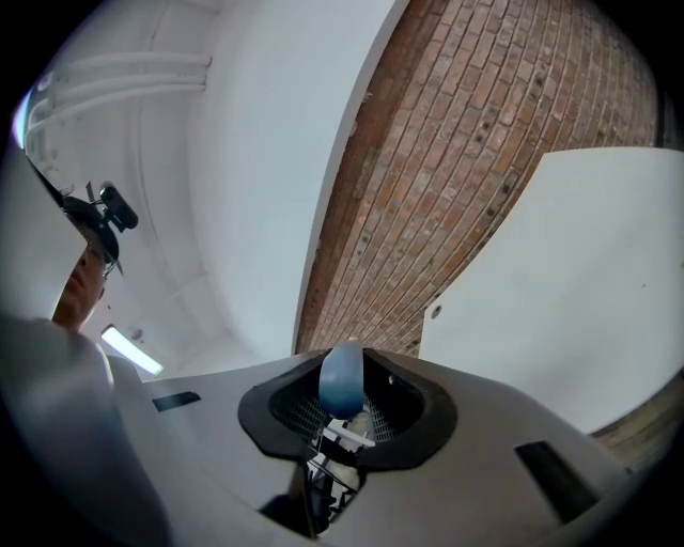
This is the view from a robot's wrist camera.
depth from camera for the spot at 360,182
No need to be exact. -> approximately 24 inches
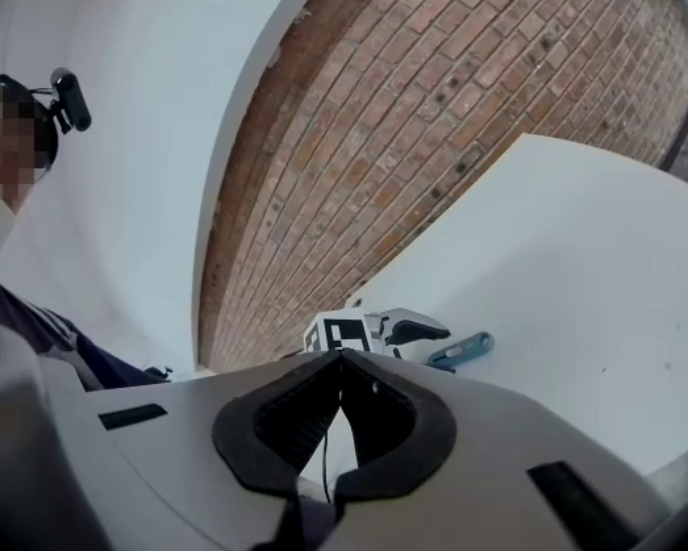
depth from camera for the spot at 215,228
No need to be exact. -> approximately 30 inches
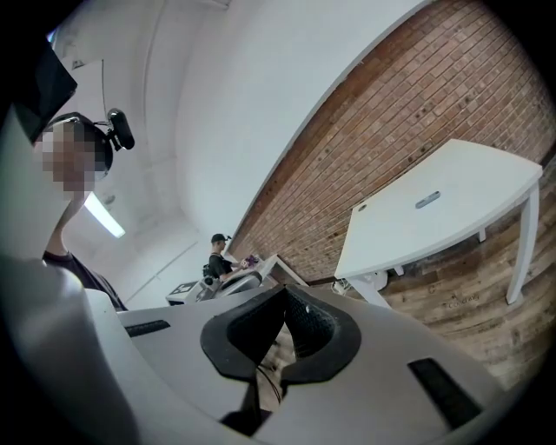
depth from camera for the spot at 191,122
No need to be exact. -> approximately 43 inches
